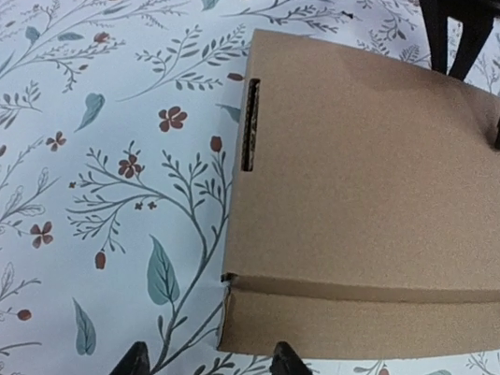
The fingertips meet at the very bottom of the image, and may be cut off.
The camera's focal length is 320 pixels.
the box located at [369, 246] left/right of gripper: right
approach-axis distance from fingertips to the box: 31 mm
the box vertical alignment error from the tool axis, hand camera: up 22 mm
